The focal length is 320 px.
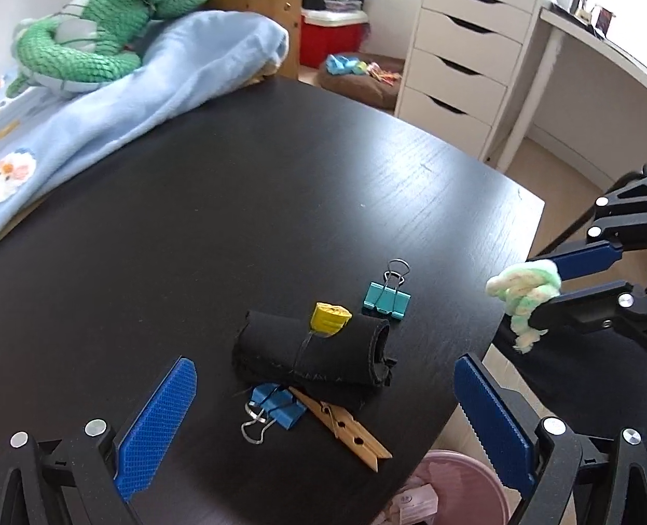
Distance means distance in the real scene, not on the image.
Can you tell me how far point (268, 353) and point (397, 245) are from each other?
12.7 centimetres

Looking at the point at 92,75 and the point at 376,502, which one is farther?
the point at 92,75

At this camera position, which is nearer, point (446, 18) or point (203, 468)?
point (203, 468)

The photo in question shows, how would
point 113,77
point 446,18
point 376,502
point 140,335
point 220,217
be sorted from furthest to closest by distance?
point 446,18 → point 113,77 → point 220,217 → point 140,335 → point 376,502

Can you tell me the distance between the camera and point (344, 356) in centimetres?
12.3

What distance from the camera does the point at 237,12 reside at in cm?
35.4

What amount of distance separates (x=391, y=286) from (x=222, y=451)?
0.140 metres

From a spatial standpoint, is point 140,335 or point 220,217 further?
point 220,217

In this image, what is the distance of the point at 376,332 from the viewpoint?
0.404ft

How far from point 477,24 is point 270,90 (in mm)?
721

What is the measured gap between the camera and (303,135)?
0.991 ft

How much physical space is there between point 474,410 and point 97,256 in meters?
0.254

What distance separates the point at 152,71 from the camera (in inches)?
12.10

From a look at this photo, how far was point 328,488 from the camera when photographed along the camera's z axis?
0.127 meters

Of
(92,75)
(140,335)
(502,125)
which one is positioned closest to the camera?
(140,335)

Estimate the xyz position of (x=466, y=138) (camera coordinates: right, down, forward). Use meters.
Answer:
(0.468, -0.411, 0.923)

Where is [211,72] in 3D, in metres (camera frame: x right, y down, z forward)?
(-0.137, -0.233, 0.324)

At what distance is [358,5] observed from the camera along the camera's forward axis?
3.932 feet

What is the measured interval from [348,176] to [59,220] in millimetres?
275

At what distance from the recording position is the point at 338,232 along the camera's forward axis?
225mm

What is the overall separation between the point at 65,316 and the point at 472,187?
1.164 ft

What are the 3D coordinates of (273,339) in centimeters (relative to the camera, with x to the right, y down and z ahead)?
(-2.2, 3.4, 13.7)

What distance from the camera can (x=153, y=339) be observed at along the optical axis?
167 millimetres
